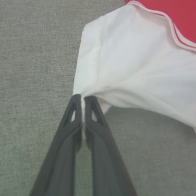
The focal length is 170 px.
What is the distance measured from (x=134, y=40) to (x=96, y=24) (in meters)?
0.039

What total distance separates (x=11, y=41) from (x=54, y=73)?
57 millimetres

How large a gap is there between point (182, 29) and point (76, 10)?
0.122 m

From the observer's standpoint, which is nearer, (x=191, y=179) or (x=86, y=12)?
(x=191, y=179)

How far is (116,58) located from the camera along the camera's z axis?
0.473 feet

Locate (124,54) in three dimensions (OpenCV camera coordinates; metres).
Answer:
(0.023, -0.037, 0.148)

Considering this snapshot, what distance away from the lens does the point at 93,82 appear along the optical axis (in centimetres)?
13.0

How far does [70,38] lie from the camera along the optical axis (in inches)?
6.58

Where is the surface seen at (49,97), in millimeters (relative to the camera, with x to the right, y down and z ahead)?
(-41, 0, 145)

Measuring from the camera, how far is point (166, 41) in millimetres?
167

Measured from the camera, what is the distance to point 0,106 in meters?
0.139

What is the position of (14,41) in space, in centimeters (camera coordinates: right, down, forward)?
(-8.2, -5.5, 16.1)

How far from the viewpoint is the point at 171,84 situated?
146 mm

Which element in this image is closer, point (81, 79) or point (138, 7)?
point (81, 79)

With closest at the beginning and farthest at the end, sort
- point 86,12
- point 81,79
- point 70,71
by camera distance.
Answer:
point 81,79 → point 70,71 → point 86,12

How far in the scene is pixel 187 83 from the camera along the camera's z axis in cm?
14.8

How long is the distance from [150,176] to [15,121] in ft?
0.376

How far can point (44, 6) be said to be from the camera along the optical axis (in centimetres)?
18.0

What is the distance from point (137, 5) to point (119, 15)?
0.113 ft

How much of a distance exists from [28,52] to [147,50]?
0.368ft

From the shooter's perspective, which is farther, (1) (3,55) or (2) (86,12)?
(2) (86,12)

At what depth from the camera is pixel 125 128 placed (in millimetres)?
145

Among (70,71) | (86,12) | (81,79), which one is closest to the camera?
(81,79)
